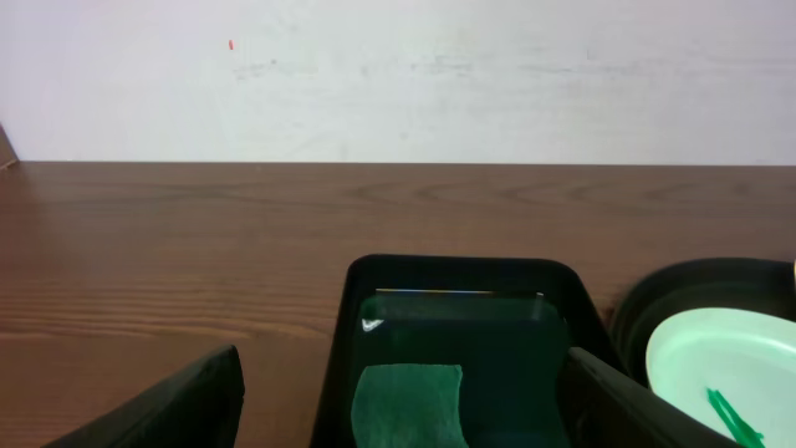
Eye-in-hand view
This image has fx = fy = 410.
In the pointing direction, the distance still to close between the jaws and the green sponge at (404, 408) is 3.7 in.
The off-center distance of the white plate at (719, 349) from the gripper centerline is 9.5 in to the right.
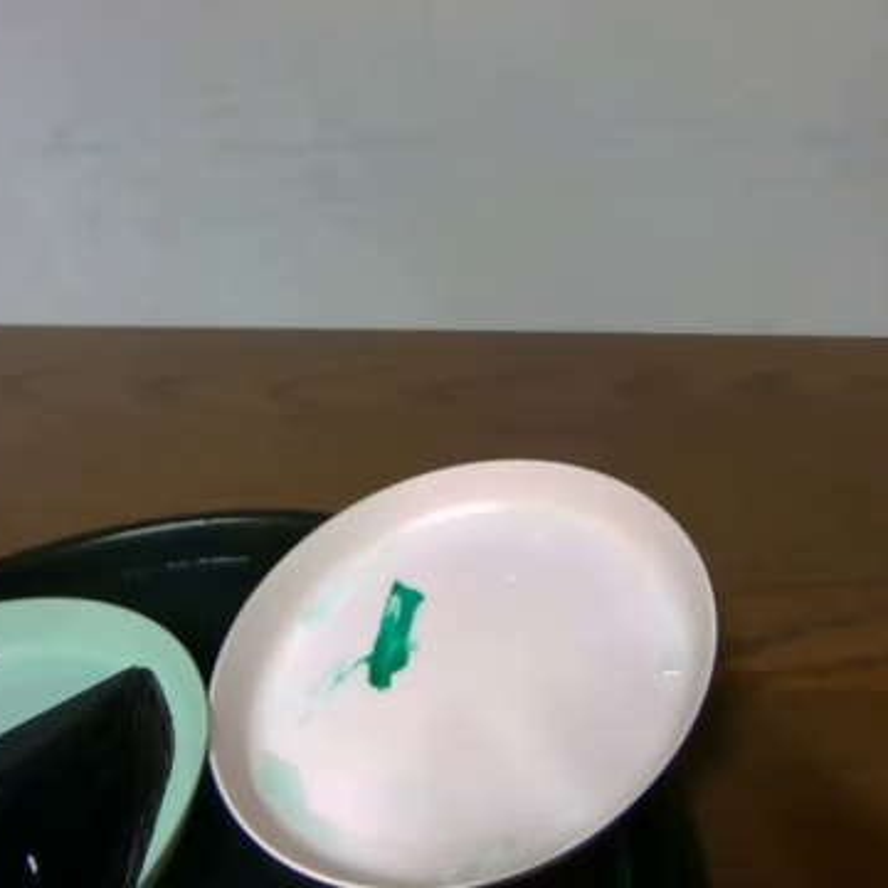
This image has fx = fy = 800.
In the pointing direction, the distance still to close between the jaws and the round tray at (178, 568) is 9.2 in.
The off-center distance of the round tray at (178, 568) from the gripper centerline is 6.7 in to the left.
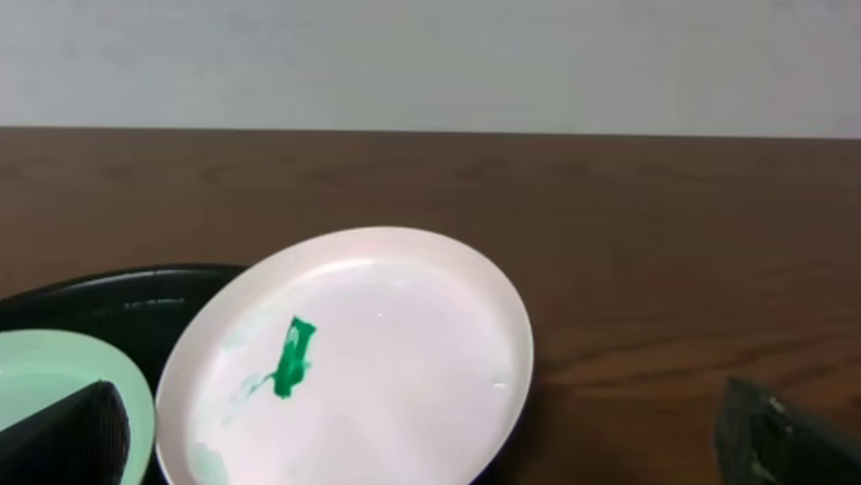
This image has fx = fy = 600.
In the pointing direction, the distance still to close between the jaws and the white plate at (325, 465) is 4.6 in.
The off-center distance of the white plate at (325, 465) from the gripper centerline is 1.4 in to the left.
